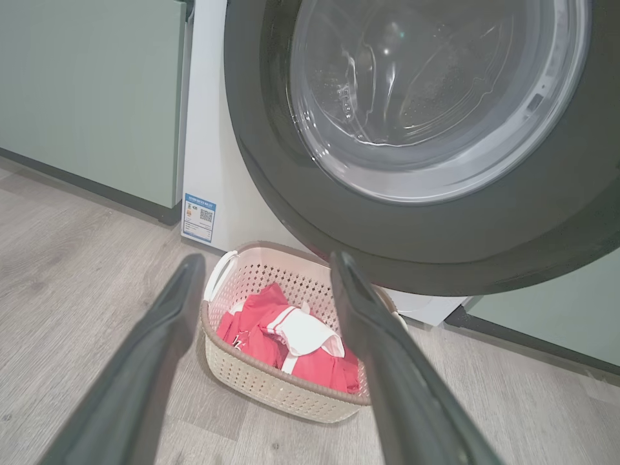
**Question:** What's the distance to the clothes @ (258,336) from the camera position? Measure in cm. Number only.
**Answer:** 50.0

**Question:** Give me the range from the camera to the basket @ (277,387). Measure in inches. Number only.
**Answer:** 17.2

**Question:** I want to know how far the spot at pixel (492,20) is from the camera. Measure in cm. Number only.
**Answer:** 40.8

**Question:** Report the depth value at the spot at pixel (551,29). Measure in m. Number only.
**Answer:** 0.391

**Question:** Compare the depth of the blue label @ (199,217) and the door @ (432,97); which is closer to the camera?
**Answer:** door

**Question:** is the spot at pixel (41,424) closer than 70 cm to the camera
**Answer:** Yes

